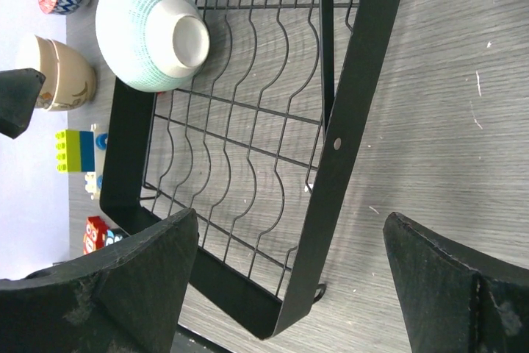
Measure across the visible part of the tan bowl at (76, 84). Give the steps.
Real span: about 9.5 cm
Opposite edges: (70, 109), (73, 49)
Span in the image = sqrt((73 - 70)^2 + (109 - 49)^2) = 60 px
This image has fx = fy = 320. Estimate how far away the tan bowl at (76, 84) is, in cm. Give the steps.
Depth = focal length * real span / span in the image = 320 * 9.5 / 60 = 50.7 cm
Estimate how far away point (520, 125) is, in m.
0.193
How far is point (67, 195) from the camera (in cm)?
65.9
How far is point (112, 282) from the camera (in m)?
0.080
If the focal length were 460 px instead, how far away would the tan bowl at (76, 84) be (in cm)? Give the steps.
Depth = focal length * real span / span in the image = 460 * 9.5 / 60 = 72.8 cm
